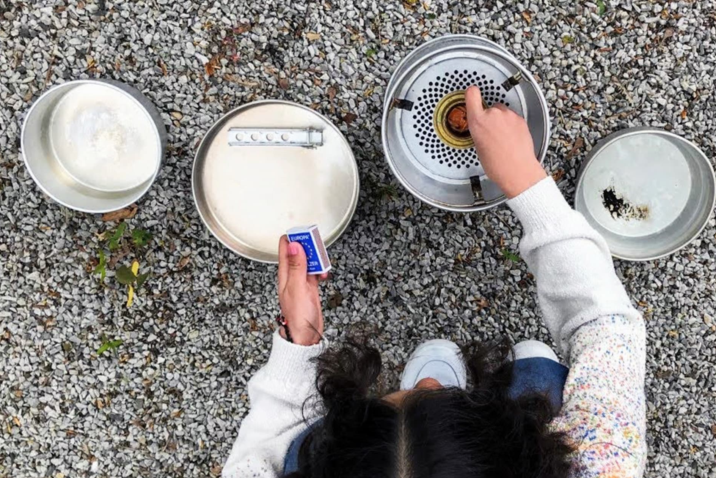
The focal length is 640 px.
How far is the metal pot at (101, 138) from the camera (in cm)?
134.7
